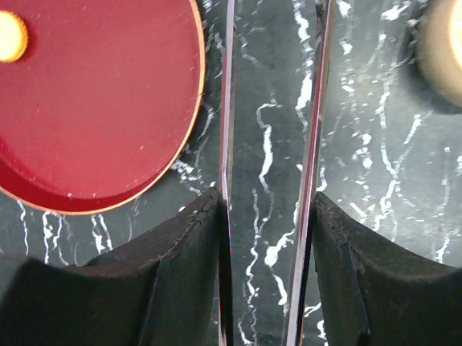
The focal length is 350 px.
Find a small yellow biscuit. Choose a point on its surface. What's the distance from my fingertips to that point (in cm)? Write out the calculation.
Where the fingertips would meet: pixel (265, 198), depth ≈ 14.9 cm
Small yellow biscuit: pixel (3, 28), depth ≈ 34.7 cm
Forward = object depth − fingertip depth = 34.7 − 14.9 = 19.8 cm
Right of the fingertips ≈ -26.8 cm
Down from the fingertips ≈ -14.8 cm
Total distance = √(forward² + right² + down²) = √(19.8² + (-26.8)² + (-14.8)²) = 36.5 cm
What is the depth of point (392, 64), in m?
0.300
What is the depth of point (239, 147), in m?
0.336
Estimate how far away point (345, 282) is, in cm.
7.8
